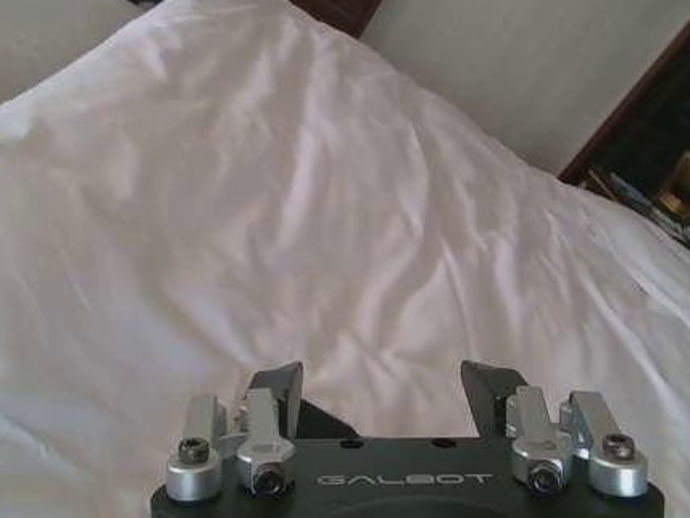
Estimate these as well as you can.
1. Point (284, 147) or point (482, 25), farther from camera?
point (482, 25)
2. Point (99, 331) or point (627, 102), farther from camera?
point (627, 102)
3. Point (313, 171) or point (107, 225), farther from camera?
point (313, 171)
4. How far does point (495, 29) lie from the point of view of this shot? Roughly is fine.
3.42 m
